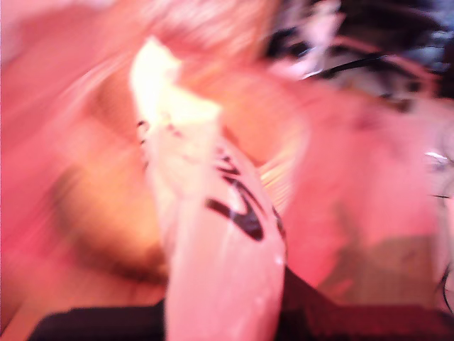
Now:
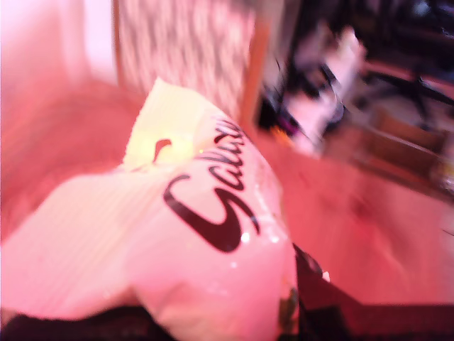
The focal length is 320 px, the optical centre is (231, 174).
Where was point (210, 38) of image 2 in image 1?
out of view
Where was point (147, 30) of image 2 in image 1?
out of view
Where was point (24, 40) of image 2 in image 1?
out of view
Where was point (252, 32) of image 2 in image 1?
out of view
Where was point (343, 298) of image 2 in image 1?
on the gripper
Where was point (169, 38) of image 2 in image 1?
out of view
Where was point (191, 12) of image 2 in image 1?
out of view
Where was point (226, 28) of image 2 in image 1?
out of view
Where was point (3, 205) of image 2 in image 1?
out of view
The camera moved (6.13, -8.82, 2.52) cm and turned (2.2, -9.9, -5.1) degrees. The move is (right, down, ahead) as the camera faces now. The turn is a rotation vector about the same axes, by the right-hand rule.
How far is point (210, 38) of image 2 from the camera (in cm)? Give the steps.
In image 1: out of view, so can't triangulate
Depth ≈ 56.8 cm
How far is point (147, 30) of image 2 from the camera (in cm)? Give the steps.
In image 1: out of view, so can't triangulate
Depth ≈ 62.3 cm
